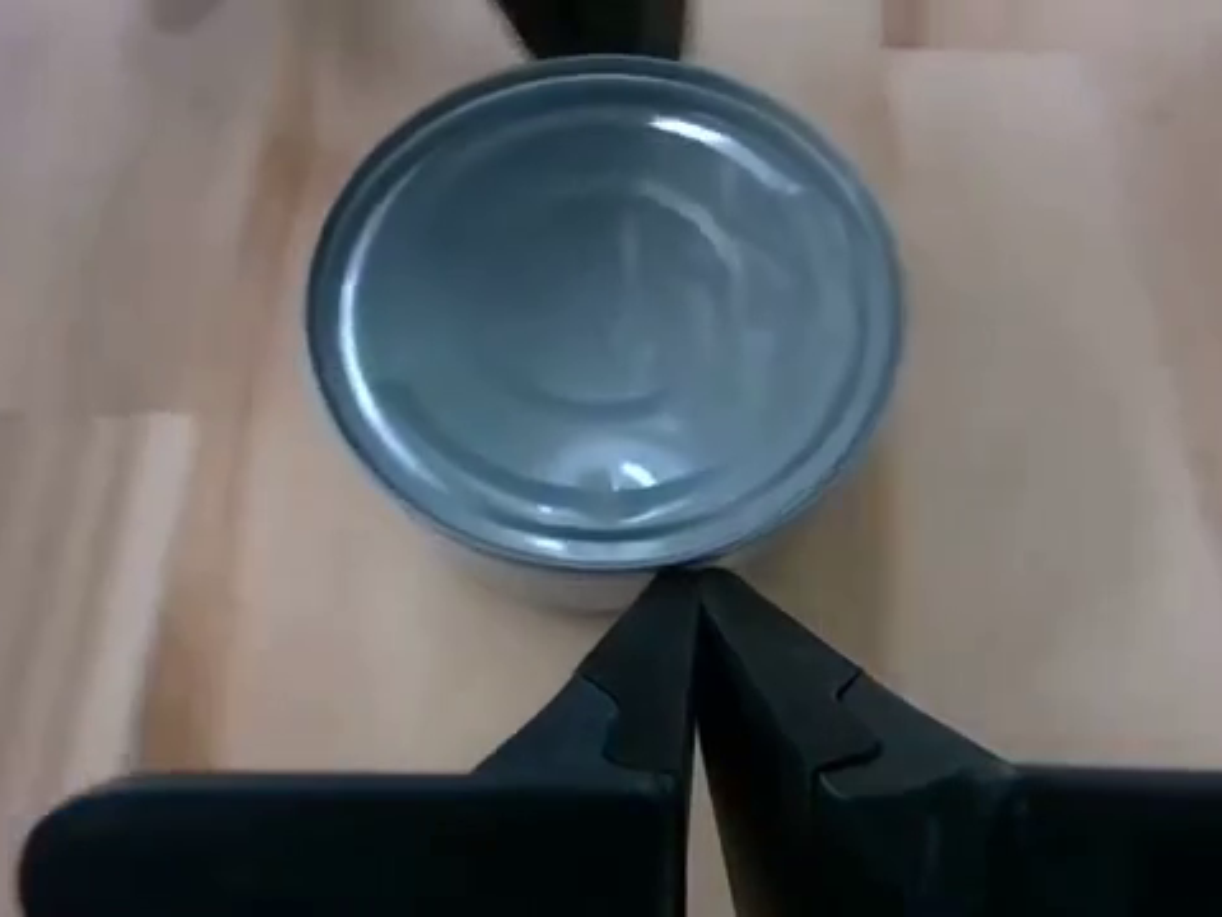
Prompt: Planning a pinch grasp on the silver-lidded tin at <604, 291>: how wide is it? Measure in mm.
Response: 87

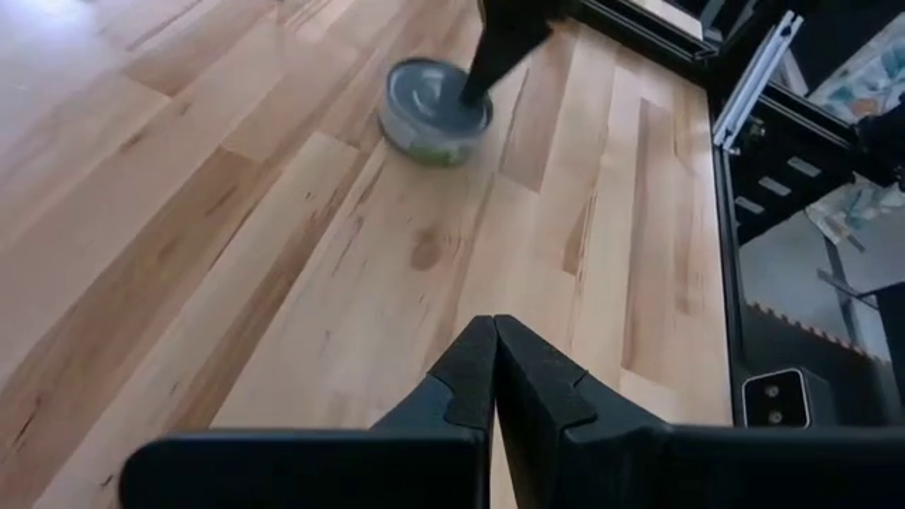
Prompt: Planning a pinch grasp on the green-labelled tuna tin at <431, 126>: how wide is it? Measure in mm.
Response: 79

